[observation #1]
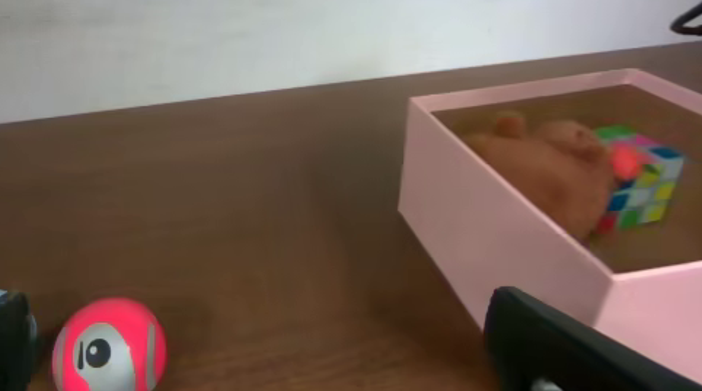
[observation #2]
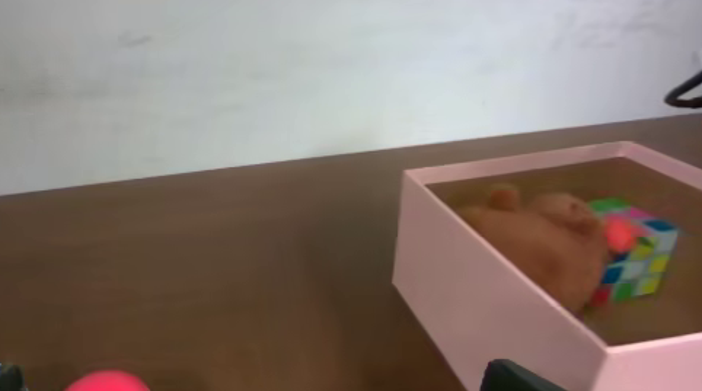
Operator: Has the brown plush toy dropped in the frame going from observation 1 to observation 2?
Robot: yes
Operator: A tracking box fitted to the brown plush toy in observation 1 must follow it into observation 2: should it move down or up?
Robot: down
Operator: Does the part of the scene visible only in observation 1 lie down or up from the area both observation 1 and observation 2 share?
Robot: down
